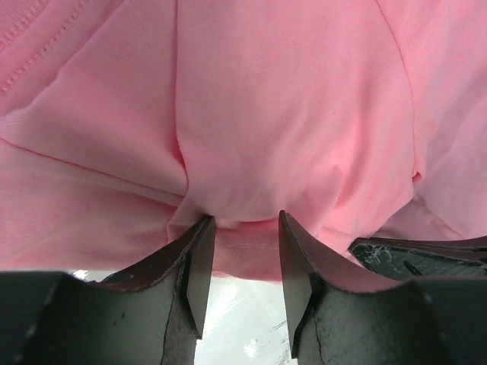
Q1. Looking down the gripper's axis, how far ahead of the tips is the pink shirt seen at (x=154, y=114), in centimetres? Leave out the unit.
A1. 1.1

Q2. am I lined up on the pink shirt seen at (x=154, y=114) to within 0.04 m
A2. No.

